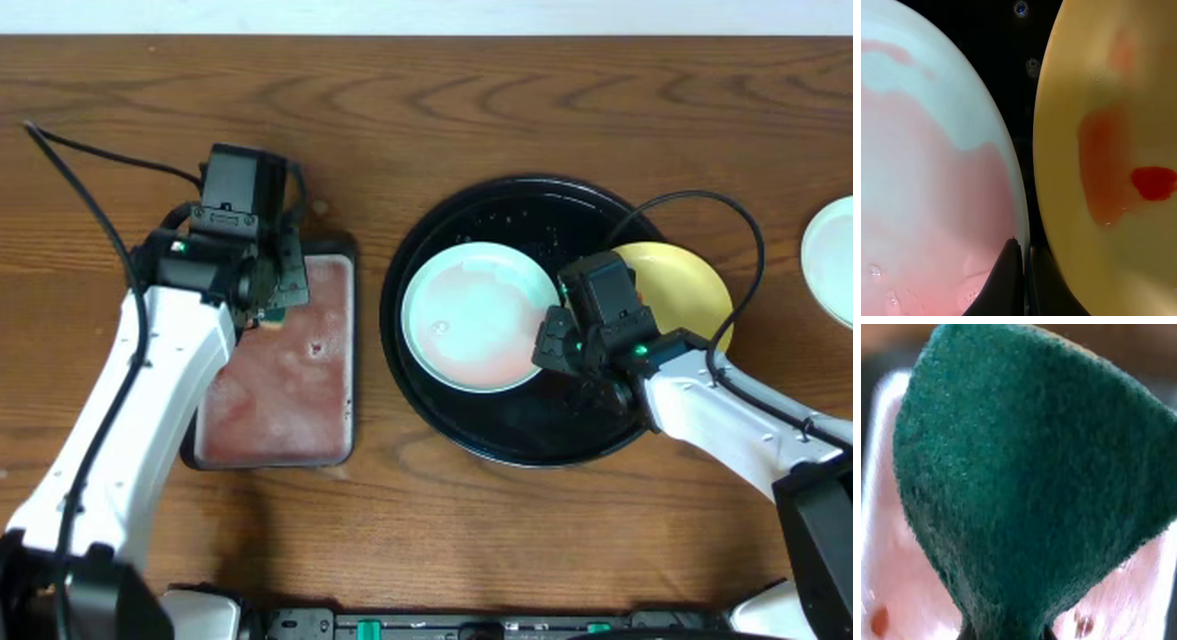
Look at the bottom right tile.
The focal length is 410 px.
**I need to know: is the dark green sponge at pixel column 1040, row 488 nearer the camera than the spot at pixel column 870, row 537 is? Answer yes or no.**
Yes

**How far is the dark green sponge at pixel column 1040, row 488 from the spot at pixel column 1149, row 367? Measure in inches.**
Just about 7.1 inches.

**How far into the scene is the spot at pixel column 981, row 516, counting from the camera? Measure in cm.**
The depth is 7.6 centimeters.

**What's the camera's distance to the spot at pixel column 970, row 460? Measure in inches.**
It's 3.0 inches away.

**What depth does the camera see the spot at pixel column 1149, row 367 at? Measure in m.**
The depth is 0.230 meters.

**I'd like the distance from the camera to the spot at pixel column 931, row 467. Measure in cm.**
The depth is 7.9 centimeters.

